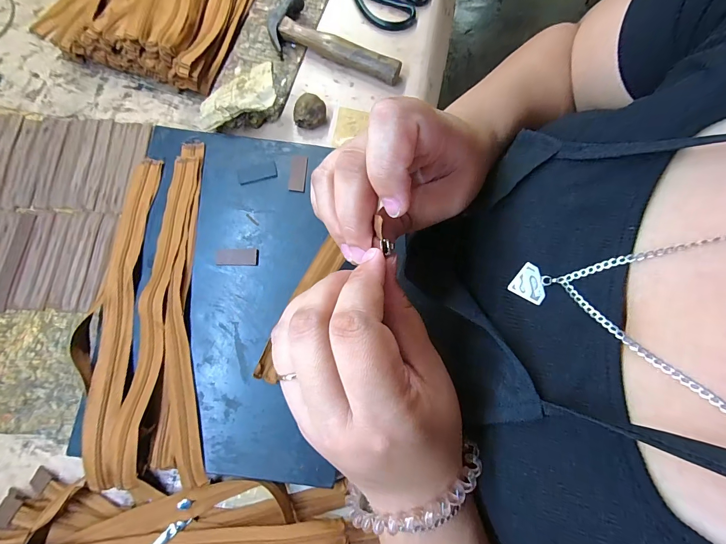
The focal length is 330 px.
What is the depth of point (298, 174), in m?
0.425
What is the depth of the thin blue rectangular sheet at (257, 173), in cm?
42.7
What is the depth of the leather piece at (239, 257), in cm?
40.6
